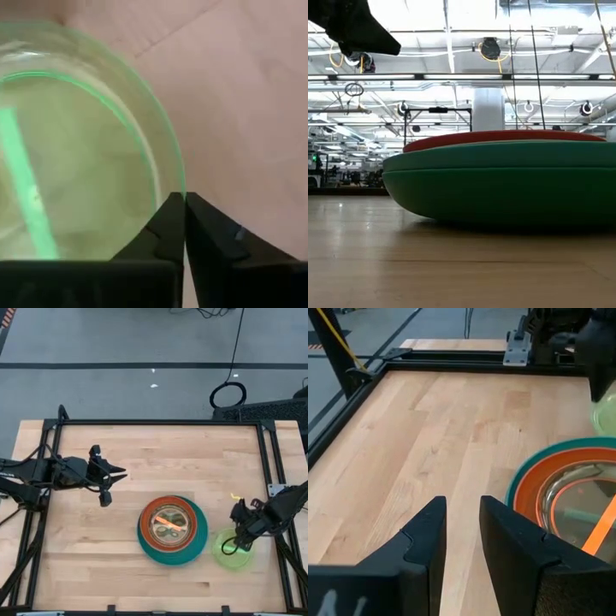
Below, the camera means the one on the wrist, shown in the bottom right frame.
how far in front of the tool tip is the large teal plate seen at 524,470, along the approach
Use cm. I'd say 24.3 centimetres.
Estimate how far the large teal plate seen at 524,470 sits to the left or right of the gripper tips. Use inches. About 4.1 inches to the right, I think.
